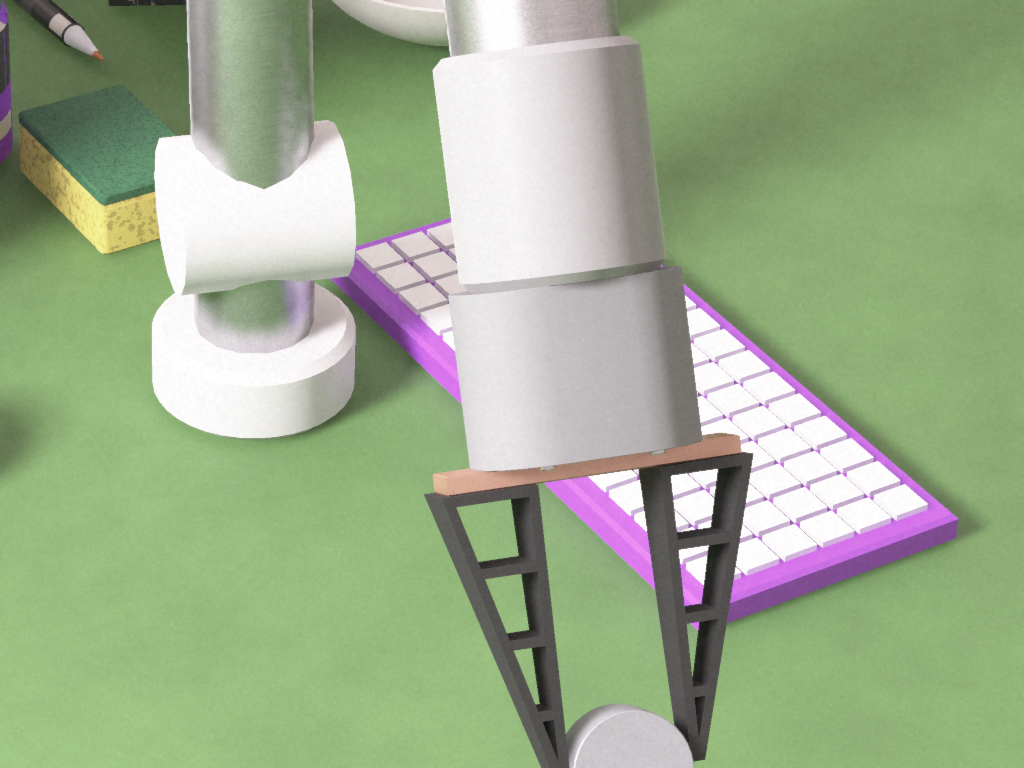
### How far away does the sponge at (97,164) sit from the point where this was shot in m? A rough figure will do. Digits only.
1.8

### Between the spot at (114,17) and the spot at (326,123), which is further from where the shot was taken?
spot at (114,17)

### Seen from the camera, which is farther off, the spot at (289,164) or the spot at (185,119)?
spot at (185,119)

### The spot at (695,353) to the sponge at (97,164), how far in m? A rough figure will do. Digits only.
0.3

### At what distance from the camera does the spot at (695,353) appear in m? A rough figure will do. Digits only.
1.7

